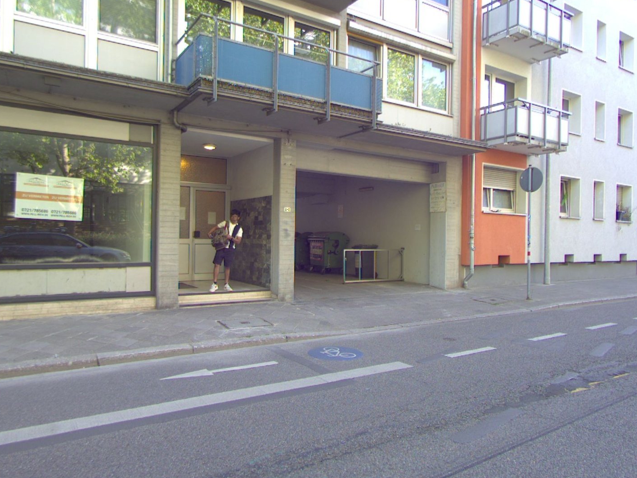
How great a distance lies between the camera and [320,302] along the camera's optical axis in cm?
931

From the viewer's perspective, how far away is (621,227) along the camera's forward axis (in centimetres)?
1808

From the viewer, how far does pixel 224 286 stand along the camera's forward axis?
9.08 meters

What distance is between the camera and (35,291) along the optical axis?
6855 millimetres

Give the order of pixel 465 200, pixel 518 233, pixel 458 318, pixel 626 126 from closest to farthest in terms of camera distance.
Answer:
pixel 458 318, pixel 465 200, pixel 518 233, pixel 626 126

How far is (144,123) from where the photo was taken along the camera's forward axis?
7.88 m

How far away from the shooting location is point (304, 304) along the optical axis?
894 cm

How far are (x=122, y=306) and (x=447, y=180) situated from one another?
8962mm

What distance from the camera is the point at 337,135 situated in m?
10.2

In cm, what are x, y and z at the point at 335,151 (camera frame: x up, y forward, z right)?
(208, 1096, 40)

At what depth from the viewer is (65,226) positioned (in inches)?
752

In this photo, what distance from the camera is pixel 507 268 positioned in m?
14.3

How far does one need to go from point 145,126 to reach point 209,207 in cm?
354

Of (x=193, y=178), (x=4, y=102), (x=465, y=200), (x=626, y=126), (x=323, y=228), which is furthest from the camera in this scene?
(x=626, y=126)

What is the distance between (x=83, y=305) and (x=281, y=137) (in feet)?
16.3

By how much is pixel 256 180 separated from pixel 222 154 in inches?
69.6

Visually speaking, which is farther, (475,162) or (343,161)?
(475,162)

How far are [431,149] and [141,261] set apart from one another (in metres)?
8.01

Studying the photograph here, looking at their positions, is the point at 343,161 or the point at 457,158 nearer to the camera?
the point at 343,161

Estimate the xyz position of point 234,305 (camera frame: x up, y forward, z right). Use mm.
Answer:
(-1235, 8471, -1639)

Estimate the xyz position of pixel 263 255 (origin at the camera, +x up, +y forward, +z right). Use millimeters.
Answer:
(-363, 9833, -1248)

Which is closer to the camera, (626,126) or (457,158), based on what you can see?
(457,158)

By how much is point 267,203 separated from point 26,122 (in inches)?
185
